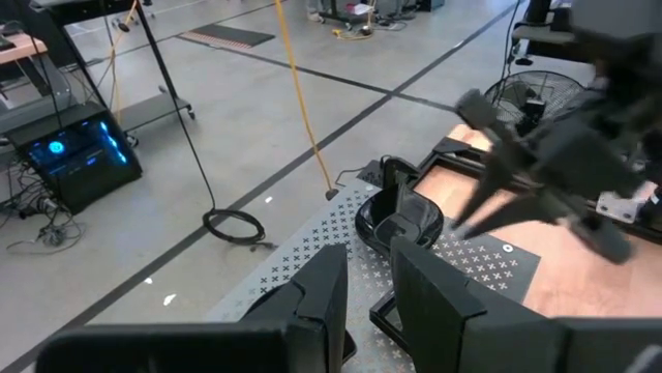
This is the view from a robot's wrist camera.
Relative to where the hand is now, is the rounded black dish at pixel (398, 224) left or right? Tell me briefly.
=> Right, as far as I can tell.
How far in front of the tool tip does the rounded black dish at pixel (398, 224) sit along the gripper's pointing direction, ignoring sideways offset (inches)? Tell me briefly.
=> Around 8.5 inches forward.
